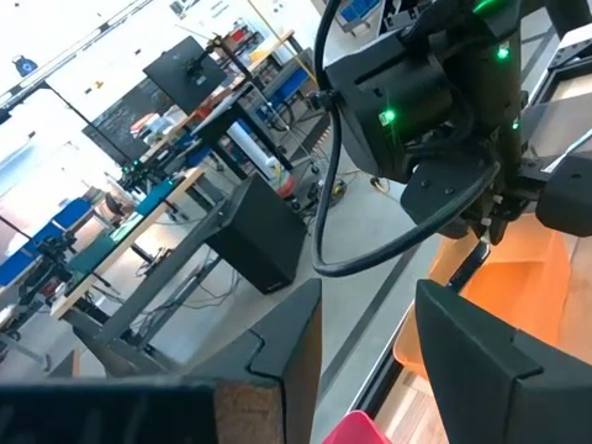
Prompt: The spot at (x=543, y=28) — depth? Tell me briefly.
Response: 2.88m, roughly.

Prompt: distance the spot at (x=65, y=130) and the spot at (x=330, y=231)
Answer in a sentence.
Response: I get 2.73m.

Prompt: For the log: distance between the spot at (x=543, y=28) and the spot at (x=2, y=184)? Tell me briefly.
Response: About 4.65m, straight-line.

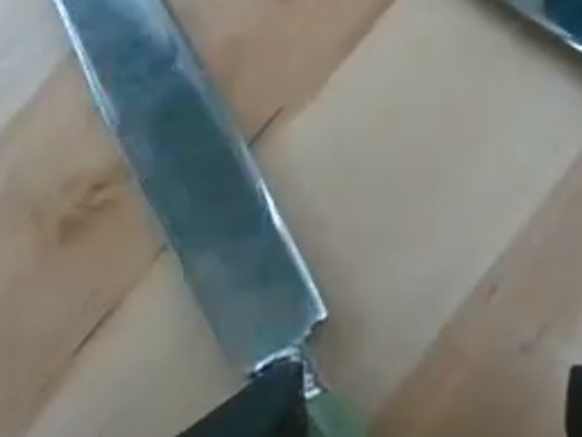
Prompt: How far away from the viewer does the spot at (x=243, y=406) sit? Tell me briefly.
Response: Estimated at 0.09m.

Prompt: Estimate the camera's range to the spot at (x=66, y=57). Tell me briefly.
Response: Estimated at 0.14m.

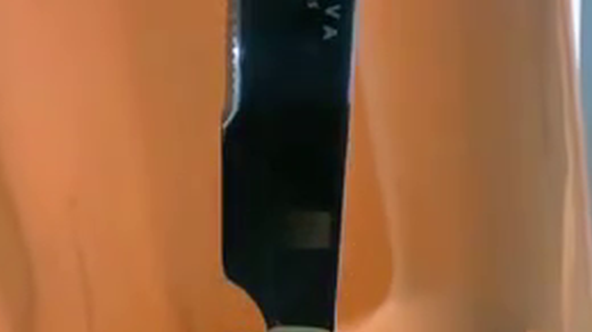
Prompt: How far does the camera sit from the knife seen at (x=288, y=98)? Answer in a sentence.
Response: I'd estimate 0.09m.

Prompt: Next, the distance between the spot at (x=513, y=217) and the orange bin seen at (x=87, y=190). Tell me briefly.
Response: Approximately 0.10m.

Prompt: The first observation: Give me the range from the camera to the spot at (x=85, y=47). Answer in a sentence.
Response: I'd estimate 3.93m.

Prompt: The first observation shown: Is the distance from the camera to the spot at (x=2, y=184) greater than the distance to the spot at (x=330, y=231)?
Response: yes

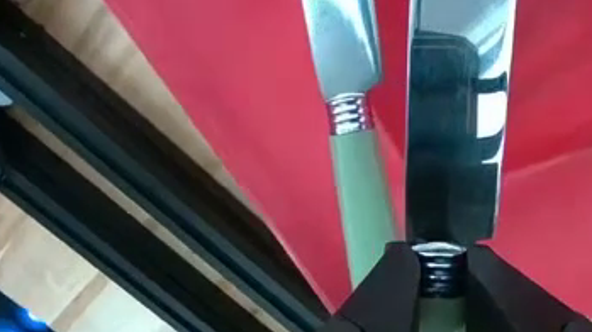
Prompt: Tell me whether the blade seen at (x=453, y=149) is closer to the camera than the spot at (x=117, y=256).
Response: yes

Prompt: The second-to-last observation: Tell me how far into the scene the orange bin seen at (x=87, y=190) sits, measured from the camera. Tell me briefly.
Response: Maybe 0.18m.

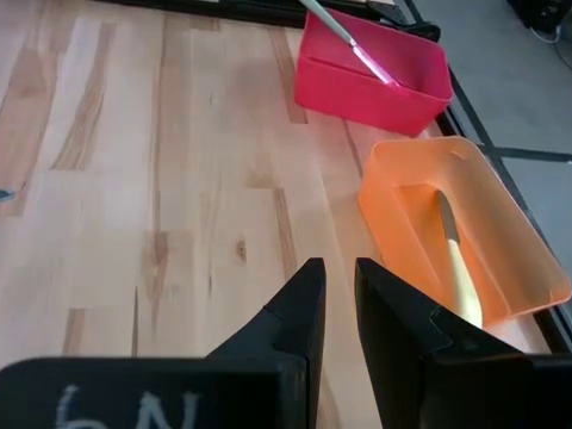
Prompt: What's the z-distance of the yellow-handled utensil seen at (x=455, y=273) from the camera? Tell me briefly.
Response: Roughly 0.30m.

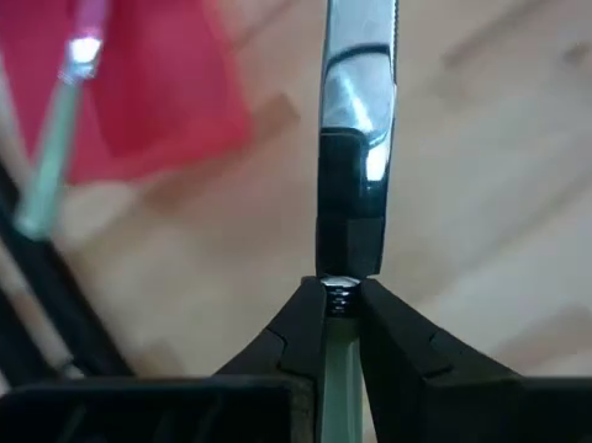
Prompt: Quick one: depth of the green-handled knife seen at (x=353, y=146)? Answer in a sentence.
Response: I'd estimate 0.10m.

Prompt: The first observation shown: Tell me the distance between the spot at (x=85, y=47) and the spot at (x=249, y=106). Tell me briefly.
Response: ~1.62m

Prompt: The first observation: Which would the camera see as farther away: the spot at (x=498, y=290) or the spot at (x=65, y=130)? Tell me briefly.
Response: Farther: the spot at (x=65, y=130)

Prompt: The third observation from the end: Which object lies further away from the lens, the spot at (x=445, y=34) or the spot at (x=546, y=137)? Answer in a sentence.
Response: The spot at (x=546, y=137) is more distant.

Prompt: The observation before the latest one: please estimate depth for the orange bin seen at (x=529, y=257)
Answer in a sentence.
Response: The depth is 0.34m.

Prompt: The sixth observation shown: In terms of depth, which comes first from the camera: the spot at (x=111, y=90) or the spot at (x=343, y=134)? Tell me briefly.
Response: Should be the spot at (x=343, y=134).

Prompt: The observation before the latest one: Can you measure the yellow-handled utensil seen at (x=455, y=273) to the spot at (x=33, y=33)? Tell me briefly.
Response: Roughly 0.50m in a straight line.

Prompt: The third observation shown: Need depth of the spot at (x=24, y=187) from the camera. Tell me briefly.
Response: 0.17m.

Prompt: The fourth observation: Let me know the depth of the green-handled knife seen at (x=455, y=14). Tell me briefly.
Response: Estimated at 0.10m.

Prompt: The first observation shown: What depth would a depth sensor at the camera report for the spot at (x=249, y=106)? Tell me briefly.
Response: 3.86m or so.

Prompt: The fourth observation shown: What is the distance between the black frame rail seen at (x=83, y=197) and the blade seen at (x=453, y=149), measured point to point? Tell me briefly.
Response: About 0.21m, straight-line.

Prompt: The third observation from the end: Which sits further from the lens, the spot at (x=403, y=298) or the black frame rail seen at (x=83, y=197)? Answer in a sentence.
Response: It would be the black frame rail seen at (x=83, y=197).

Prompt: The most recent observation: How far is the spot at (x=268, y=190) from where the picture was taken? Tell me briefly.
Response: Maybe 0.27m.

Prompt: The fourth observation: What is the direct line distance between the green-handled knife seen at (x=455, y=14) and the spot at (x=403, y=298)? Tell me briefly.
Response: Best guess: 0.05m.

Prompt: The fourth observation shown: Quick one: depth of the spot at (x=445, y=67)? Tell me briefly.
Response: About 0.10m from the camera.

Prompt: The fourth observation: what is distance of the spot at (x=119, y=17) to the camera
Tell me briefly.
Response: Maybe 0.13m.

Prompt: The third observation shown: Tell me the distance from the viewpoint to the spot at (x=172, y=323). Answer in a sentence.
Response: The spot at (x=172, y=323) sits about 0.19m away.

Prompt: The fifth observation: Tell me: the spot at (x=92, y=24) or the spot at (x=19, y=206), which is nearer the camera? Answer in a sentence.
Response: That's the spot at (x=19, y=206).

